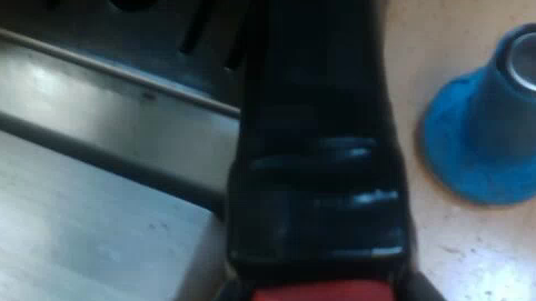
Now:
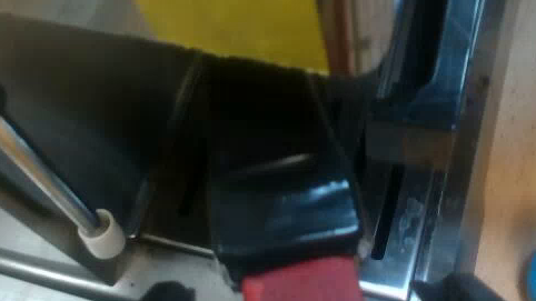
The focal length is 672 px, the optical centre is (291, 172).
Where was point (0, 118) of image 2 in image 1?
out of view
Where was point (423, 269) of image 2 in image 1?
hidden
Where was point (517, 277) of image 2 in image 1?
[416, 122]
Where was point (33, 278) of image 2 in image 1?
out of view
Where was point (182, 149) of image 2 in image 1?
out of view
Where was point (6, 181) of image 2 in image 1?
out of view
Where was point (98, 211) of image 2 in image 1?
out of view
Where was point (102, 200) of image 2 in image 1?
out of view
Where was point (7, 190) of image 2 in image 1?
out of view
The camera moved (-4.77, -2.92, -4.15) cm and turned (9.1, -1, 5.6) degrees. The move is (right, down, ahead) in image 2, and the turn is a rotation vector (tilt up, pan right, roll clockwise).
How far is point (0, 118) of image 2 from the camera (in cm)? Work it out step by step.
Same point in image 1: out of view, so can't triangulate
Estimated depth ≈ 16.9 cm
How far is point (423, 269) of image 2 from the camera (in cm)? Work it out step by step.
Same point in image 1: hidden, so can't triangulate
Estimated depth ≈ 24.8 cm
